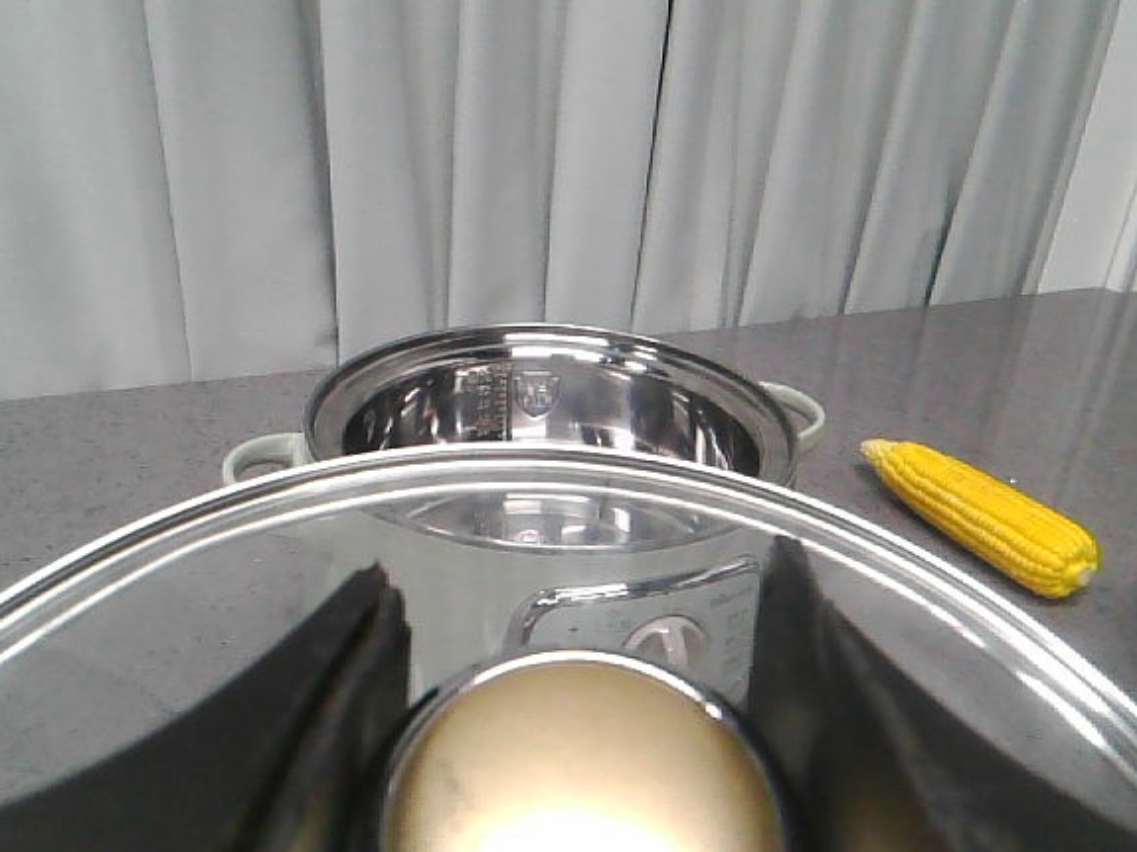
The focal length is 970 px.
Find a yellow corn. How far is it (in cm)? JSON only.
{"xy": [1015, 532], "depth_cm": 59.4}
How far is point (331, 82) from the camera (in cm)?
71.2
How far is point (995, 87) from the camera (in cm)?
100.4
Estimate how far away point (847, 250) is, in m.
1.027
